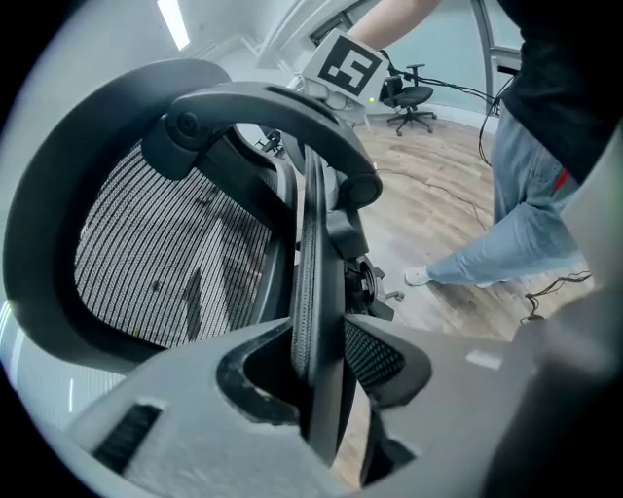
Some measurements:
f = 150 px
more distant of the surface at (430, 131) / the surface at (402, 251): surface at (430, 131)
which farther the surface at (401, 300) or the surface at (403, 183): surface at (403, 183)
farther from viewpoint the surface at (438, 291) vs the surface at (384, 266): surface at (384, 266)
the surface at (384, 162) depth (millimetres): 1391
the surface at (384, 266)–the surface at (403, 183) distance (millimetres): 812
